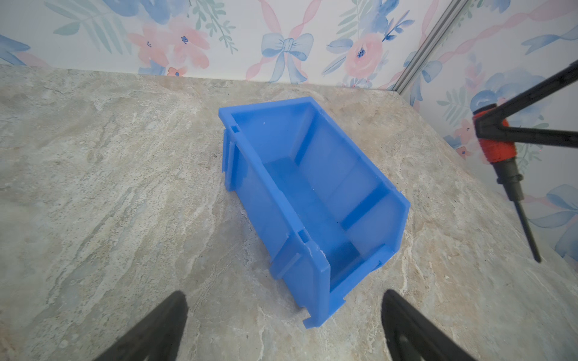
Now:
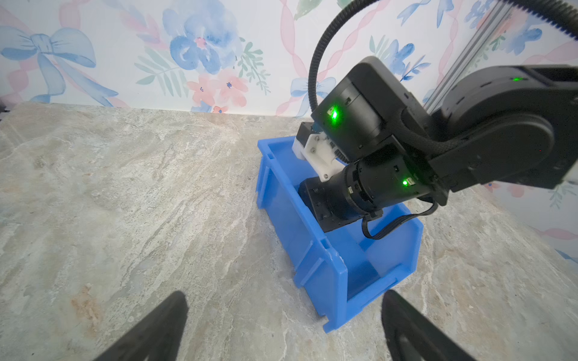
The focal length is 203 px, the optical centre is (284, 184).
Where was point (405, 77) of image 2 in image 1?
[387, 37]
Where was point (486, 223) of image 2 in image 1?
[460, 192]
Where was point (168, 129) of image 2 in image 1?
[107, 96]
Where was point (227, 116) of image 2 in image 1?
[185, 80]
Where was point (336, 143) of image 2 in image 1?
moved
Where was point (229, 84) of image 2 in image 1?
[185, 38]
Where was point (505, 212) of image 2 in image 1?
[477, 180]
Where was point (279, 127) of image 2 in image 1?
[250, 94]
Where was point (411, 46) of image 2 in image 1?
[395, 0]
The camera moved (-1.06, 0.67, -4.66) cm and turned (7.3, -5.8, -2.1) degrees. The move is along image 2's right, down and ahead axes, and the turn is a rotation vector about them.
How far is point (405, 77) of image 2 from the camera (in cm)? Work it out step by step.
In image 1: (387, 37)
Lens distortion: small, but non-square pixels can throw off triangulation
Depth by eye ≈ 67.3 cm
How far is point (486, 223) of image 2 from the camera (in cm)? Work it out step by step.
In image 1: (460, 192)
Lens distortion: small
Corrected for the turn = (460, 192) rotated by (-7.3, 5.8, 2.1) degrees = (502, 228)
Disparity in x = 502 - 486 = 16 px
Pixels from centre = 502 - 284 = 218 px
Depth = (focal length × move right - pixels from centre × move ahead) / disparity = (203 × (-1.06) - 218 × (-4.66)) / 16 = (-215.18 - (-1015.88)) / 16 = 800.7 / 16 = 50.0 cm
